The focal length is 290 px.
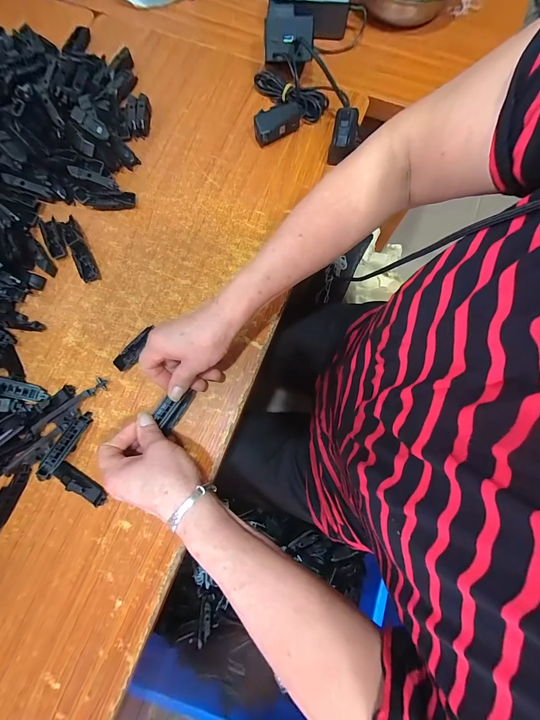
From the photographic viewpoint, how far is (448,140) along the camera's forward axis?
207 millimetres

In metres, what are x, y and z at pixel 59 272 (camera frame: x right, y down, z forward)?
(-0.291, -0.121, 0.403)

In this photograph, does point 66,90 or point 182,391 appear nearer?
point 182,391

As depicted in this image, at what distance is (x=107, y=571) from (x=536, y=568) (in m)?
0.384

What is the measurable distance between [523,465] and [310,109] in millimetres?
533

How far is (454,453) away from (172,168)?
510mm

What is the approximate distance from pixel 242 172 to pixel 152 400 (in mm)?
359

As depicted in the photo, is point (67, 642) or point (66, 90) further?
point (66, 90)

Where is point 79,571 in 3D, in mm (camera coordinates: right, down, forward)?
(-210, 233, 322)

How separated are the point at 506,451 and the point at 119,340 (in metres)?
0.406

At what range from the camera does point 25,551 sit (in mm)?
328

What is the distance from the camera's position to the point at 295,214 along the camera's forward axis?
27.9 cm

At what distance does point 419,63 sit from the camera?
0.480 meters

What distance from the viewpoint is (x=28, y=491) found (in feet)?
1.129

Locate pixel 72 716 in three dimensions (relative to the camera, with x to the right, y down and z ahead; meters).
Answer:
(-0.198, 0.357, 0.293)

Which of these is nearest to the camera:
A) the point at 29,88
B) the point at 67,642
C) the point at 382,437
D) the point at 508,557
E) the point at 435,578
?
the point at 508,557

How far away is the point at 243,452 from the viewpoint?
1.456 feet

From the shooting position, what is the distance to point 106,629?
311 mm

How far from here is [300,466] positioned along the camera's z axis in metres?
0.437

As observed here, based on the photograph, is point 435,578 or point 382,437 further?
point 382,437

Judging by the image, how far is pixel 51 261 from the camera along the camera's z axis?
39.8 centimetres

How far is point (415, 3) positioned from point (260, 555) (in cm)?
77.8

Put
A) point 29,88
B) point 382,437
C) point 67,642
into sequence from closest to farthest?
point 382,437 < point 67,642 < point 29,88
